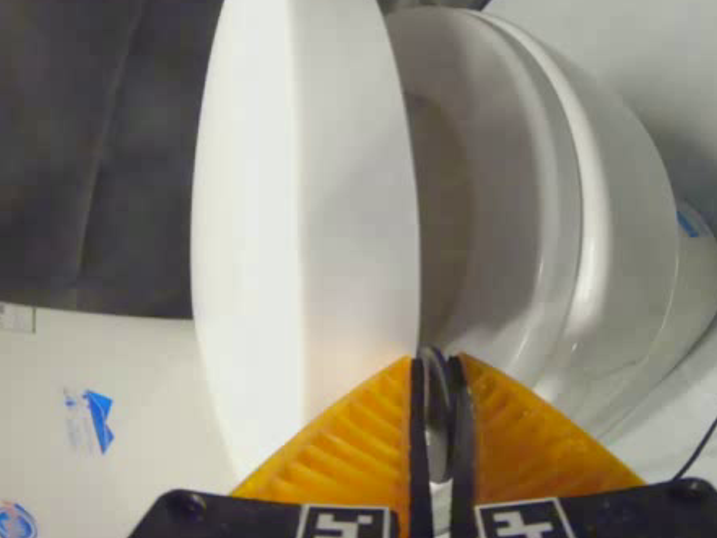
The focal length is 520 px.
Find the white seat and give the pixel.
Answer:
(480, 179)

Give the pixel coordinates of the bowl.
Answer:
(626,260)

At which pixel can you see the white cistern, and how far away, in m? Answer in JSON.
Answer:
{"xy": [57, 447], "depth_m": 0.409}

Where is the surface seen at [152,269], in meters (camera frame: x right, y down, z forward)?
(-0.466, 0.021, 1.125)

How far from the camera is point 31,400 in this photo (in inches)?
17.00

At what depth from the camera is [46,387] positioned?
453 mm

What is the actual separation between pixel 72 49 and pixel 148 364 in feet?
1.988

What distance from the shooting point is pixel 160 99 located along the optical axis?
0.864 metres

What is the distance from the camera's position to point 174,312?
1.247 meters

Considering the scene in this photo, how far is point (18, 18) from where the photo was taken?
2.034 ft

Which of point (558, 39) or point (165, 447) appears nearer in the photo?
point (165, 447)

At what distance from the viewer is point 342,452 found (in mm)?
107

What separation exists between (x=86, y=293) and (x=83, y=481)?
0.783m

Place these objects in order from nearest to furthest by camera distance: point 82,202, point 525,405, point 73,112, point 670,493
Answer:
point 670,493
point 525,405
point 73,112
point 82,202

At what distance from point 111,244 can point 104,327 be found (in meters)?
0.547

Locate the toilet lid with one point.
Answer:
(301,195)

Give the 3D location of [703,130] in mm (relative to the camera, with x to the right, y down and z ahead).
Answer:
(411, -170, 507)

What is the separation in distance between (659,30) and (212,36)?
2.414ft

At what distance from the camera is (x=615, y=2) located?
0.597 meters

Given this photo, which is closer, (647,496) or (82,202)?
(647,496)

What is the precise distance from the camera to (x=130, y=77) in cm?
80.3
